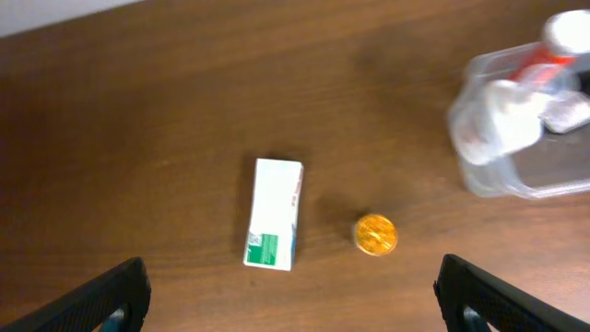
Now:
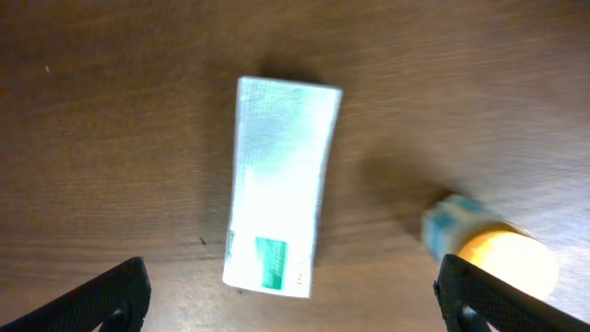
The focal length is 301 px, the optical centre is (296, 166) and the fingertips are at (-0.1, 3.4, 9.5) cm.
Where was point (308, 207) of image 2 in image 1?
[288, 216]
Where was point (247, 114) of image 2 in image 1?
[260, 174]
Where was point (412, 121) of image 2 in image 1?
[339, 179]
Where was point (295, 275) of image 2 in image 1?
[282, 255]
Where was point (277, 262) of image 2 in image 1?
[272, 247]
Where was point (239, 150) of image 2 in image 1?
[255, 194]
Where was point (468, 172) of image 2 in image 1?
[372, 203]
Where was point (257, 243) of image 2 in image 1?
[262, 237]
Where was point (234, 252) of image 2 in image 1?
[250, 244]
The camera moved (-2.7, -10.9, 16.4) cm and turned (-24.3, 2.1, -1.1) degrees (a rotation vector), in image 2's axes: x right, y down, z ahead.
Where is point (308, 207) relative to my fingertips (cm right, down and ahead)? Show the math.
In image 1: (288, 216)
Lens distortion: small
Corrected for the turn = (288, 216) rotated by (24.3, -2.1, 1.1) degrees = (277, 86)
Disparity in y = 86 - 207 = -121 px
Pixels from centre = 86 - 166 = -80 px
Depth = (focal length * move down - pixels from centre * move ahead) / disparity = (301 * (-10.9) - (-80) * 16.4) / (-121) = (-3280.9 - (-1312)) / (-121) = -1968.9 / (-121) = 16.3 cm
Right of the camera = (x - centre x) * depth / focal length = (308 - 296) * 16.3 / 301 = 0.6 cm
Down from the camera = (y - centre y) * depth / focal length = (207 - 166) * 16.3 / 301 = 2.2 cm
Offset = (right, down, depth) - fingertips = (0.6, 2.2, 16.3) - (-0.1, 3.4, 9.5) = (0.7, -1.2, 6.8) cm
Between the fingers? no
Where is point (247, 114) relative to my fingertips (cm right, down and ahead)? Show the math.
In image 1: (260, 174)
Lens distortion: small
Corrected for the turn = (260, 174) rotated by (24.3, -2.1, 1.1) degrees = (246, 38)
Disparity in y = 38 - 114 = -76 px
Pixels from centre = 38 - 166 = -128 px
Depth = (focal length * move down - pixels from centre * move ahead) / disparity = (301 * (-10.9) - (-128) * 16.4) / (-76) = (-3280.9 - (-2099.2)) / (-76) = -1181.7 / (-76) = 15.5 cm
Right of the camera = (x - centre x) * depth / focal length = (247 - 296) * 15.5 / 301 = -2.5 cm
Down from the camera = (y - centre y) * depth / focal length = (114 - 166) * 15.5 / 301 = -2.7 cm
Offset = (right, down, depth) - fingertips = (-2.5, -2.7, 15.5) - (-0.1, 3.4, 9.5) = (-2.4, -6.1, 6.0) cm
Between the fingers? no
